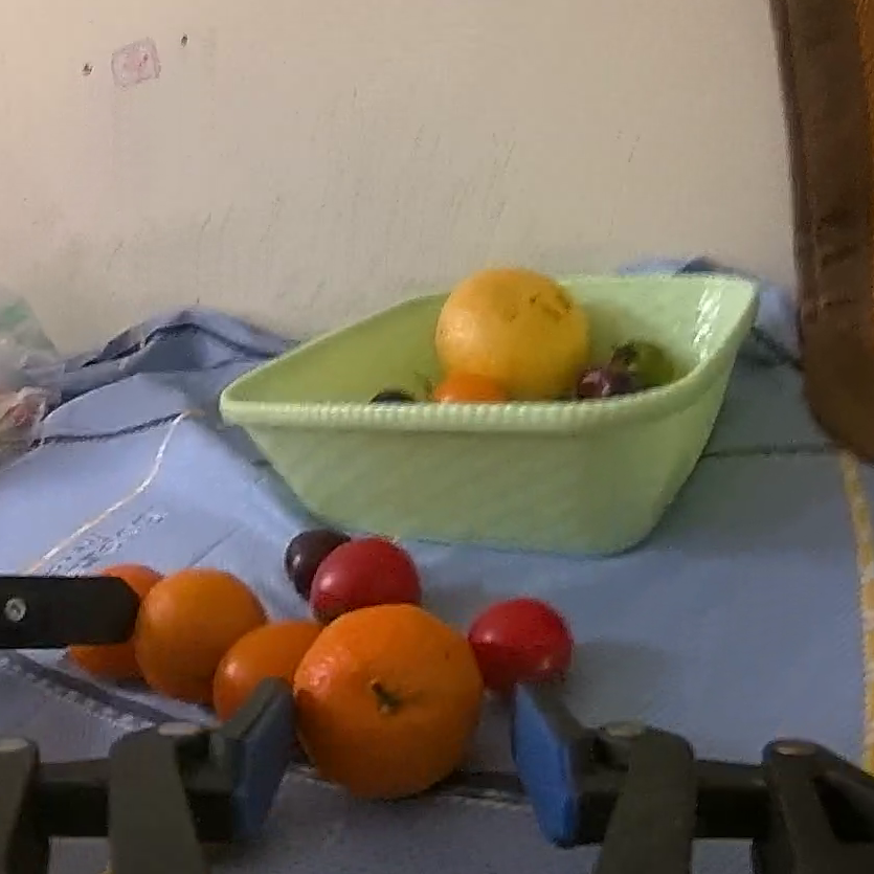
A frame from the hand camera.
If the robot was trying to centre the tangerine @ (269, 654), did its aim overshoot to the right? yes
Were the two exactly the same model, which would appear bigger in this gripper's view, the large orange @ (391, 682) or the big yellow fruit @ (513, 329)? the large orange
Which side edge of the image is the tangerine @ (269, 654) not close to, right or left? right
